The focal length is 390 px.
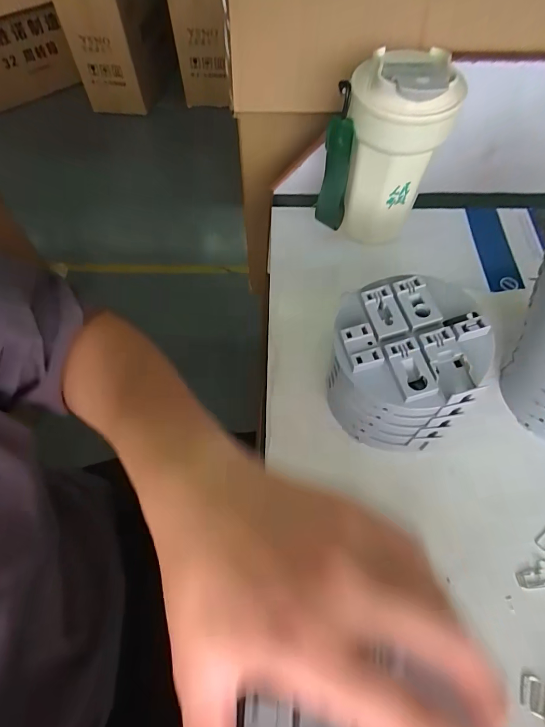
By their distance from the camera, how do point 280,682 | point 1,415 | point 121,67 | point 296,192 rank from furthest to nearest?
point 121,67 > point 296,192 > point 1,415 > point 280,682

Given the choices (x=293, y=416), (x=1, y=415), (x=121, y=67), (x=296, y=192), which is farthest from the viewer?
(x=121, y=67)

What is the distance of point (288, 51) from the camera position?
0.50 m

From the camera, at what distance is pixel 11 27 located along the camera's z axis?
5.382ft

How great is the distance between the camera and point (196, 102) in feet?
6.71

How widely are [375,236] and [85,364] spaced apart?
30.8 centimetres

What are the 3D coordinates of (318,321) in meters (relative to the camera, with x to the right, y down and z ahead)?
(0.043, -0.039, 0.360)

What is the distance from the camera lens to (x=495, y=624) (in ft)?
0.79

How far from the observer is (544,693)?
224 mm

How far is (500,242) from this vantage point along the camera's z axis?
45.5cm

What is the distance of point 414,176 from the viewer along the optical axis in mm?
339

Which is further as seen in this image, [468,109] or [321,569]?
[468,109]

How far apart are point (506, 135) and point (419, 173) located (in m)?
0.14

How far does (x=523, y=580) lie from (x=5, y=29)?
247.7 cm

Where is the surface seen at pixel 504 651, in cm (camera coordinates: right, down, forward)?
(14.1, 17.5, 23.5)

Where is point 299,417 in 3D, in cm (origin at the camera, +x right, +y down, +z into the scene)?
(2.4, 4.6, 33.4)

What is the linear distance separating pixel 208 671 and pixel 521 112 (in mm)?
504

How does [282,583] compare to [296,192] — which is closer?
[282,583]

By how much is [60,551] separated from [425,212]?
0.49 metres

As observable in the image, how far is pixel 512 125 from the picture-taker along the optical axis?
0.39 meters

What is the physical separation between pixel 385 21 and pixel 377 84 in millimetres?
193

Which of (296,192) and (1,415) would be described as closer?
(1,415)

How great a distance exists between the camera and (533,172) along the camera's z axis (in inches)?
17.03
